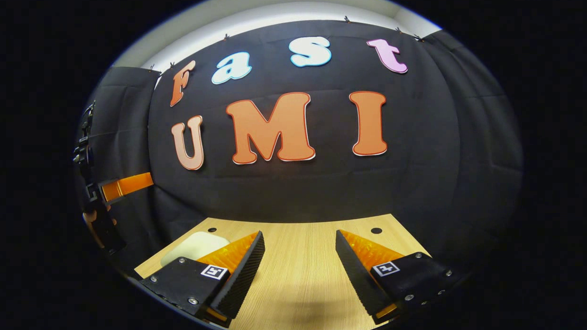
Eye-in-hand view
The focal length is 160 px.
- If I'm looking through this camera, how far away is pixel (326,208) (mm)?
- The depth is 675 millimeters.
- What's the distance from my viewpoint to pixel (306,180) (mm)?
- It's about 646 millimeters away.
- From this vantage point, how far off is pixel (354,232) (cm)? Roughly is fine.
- Pixel (354,232) sits about 58 centimeters away.
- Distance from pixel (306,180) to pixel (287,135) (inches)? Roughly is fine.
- They're about 9 inches apart.
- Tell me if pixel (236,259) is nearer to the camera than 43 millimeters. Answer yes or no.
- no
